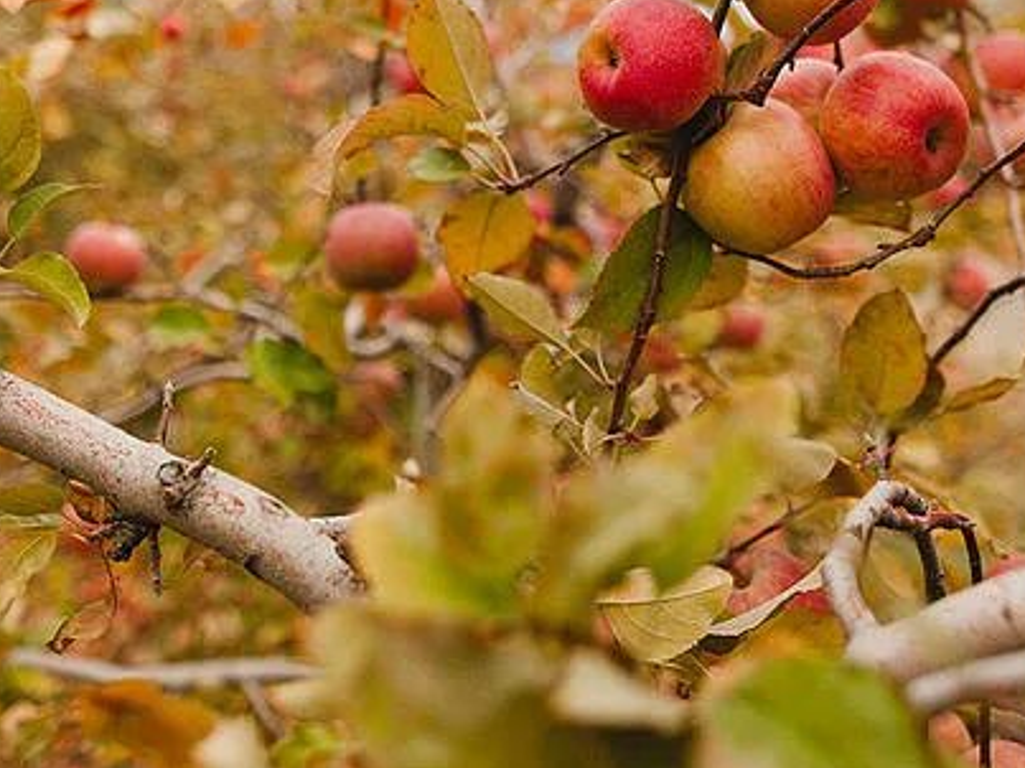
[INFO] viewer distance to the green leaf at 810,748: 308 millimeters.
